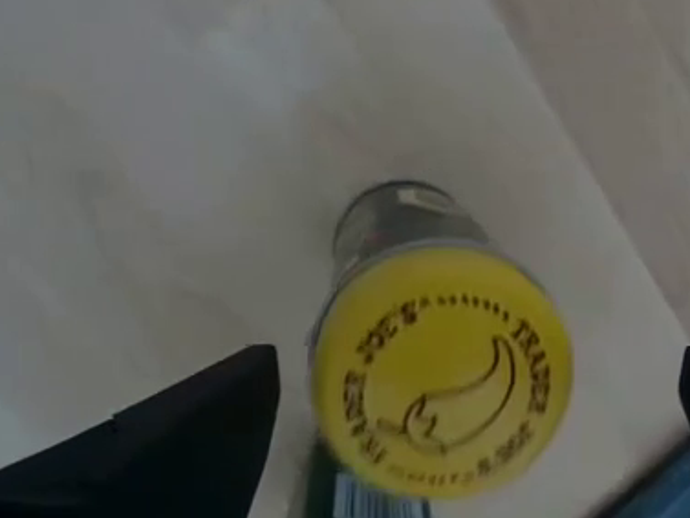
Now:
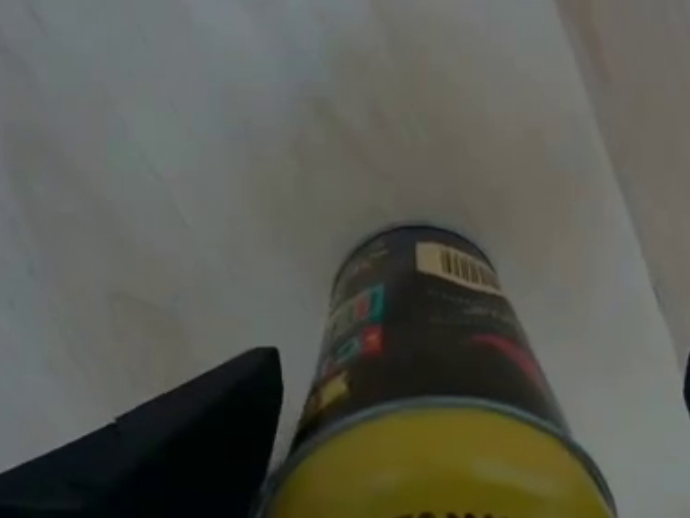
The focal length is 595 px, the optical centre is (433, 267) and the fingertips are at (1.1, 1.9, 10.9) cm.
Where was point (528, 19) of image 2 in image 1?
[466, 5]
